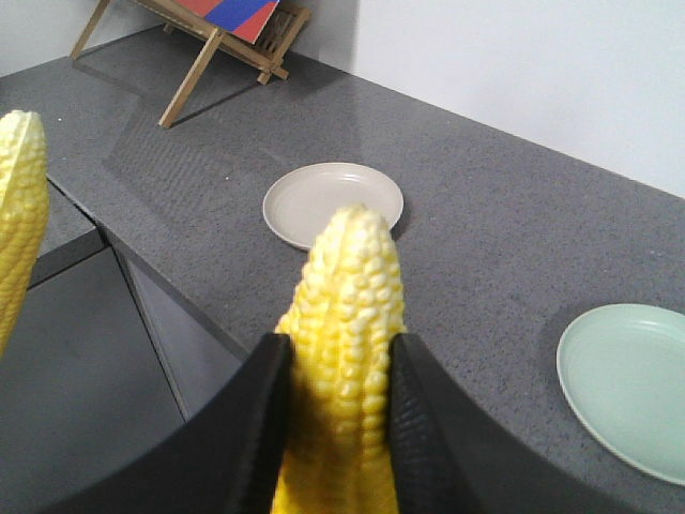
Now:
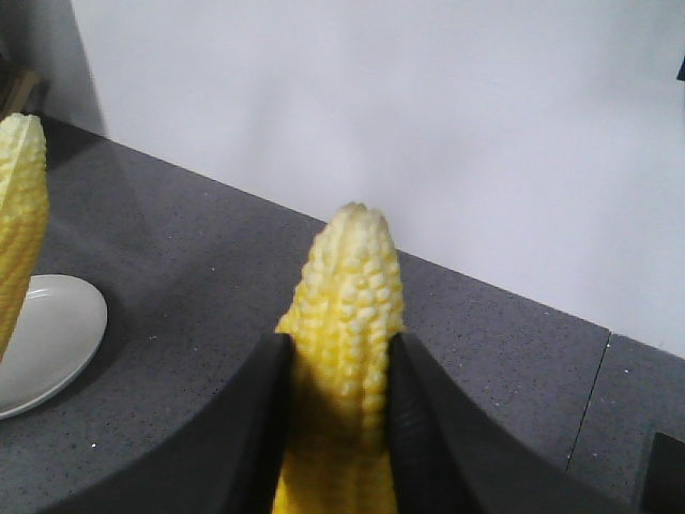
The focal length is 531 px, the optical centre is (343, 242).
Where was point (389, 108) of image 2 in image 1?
[668, 47]
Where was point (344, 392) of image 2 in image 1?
moved
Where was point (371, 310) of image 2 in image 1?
moved
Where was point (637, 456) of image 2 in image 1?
out of view
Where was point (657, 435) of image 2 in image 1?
out of view
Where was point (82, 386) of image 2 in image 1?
hidden
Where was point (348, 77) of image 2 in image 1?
[633, 17]
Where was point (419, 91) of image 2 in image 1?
out of view
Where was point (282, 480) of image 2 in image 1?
moved
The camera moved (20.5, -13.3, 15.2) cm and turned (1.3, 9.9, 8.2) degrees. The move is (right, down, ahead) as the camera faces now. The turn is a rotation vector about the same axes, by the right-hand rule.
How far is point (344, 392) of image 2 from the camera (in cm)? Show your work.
Same point in image 1: it moved, so can't triangulate
Estimated depth ~ 10.8 cm
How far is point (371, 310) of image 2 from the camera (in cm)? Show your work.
Same point in image 1: it moved, so can't triangulate
Estimated depth ~ 11.0 cm
